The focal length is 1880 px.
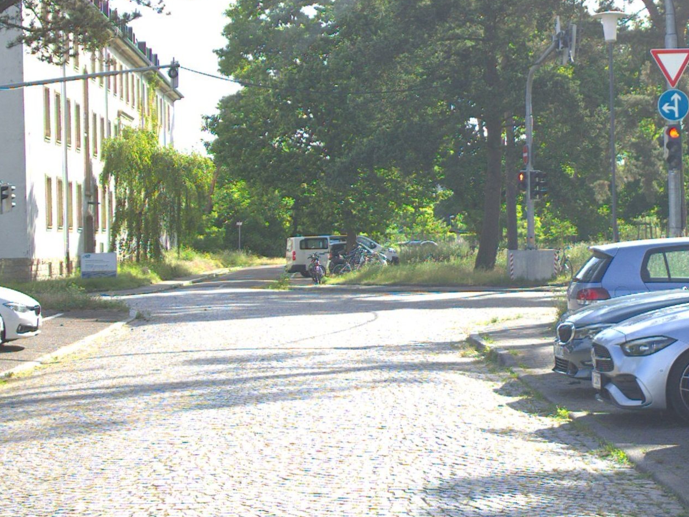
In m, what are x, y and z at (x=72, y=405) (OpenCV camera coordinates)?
(-2.56, 1.37, 17.80)

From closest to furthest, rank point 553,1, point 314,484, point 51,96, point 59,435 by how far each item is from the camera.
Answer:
1. point 314,484
2. point 59,435
3. point 553,1
4. point 51,96

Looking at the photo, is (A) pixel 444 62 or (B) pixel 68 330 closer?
(B) pixel 68 330

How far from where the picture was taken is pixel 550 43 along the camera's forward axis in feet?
190

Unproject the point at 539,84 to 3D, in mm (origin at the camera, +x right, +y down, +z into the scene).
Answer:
(6299, -5582, 60667)

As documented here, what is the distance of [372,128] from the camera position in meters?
74.7

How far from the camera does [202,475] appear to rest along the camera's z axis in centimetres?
1193

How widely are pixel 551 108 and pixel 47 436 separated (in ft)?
151

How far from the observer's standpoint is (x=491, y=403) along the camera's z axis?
57.5ft

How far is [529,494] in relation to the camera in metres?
11.3

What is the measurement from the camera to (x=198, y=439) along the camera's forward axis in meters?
14.2

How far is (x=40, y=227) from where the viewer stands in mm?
68643

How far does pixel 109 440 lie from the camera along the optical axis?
14.2 metres

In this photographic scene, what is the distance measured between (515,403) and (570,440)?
117 inches

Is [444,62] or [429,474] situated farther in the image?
[444,62]

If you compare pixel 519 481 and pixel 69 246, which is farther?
pixel 69 246

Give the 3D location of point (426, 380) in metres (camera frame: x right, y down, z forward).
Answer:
(0.88, 1.29, 20.00)

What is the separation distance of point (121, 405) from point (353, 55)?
57.8 m

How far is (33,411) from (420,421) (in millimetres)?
3833

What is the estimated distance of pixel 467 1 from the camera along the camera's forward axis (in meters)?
61.9

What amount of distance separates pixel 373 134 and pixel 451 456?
2446 inches

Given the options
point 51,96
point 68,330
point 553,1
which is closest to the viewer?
point 68,330

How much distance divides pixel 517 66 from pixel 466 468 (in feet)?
163
